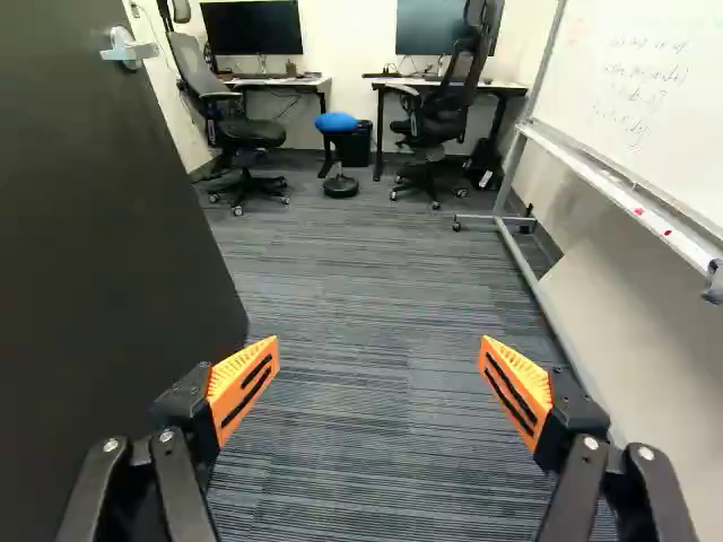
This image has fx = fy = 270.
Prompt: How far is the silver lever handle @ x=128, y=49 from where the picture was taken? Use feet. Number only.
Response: 1.7

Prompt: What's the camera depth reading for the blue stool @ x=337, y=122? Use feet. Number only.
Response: 6.4

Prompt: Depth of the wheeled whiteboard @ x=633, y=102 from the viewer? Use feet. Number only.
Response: 2.6

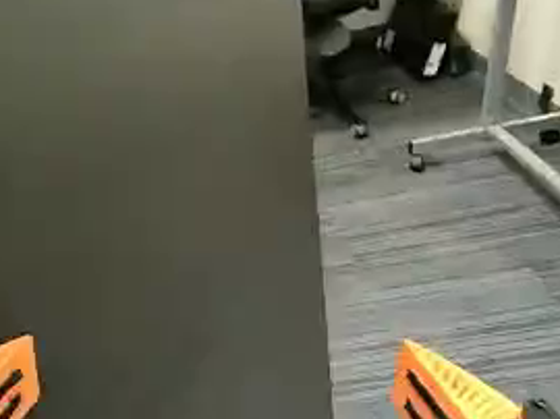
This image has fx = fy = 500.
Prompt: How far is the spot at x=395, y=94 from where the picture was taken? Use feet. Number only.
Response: 8.0

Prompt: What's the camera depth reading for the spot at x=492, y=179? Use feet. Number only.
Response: 6.1

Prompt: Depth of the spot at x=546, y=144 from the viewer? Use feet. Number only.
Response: 6.6

